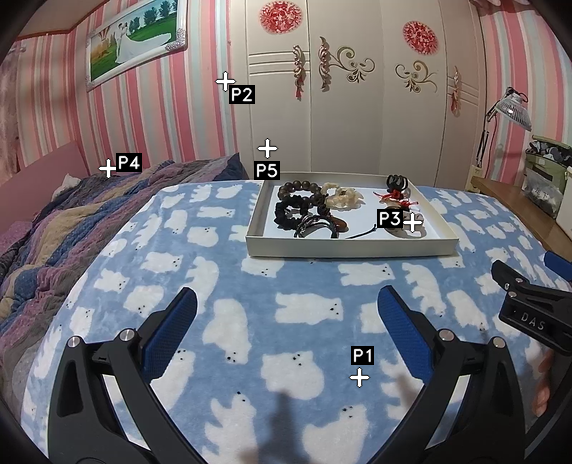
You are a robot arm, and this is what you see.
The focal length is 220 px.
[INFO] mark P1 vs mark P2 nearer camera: mark P1
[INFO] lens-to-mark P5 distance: 114.8 centimeters
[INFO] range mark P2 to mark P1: 187.7 centimeters
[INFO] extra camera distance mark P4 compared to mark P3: 149.8 centimeters
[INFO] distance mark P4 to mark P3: 273.4 centimeters
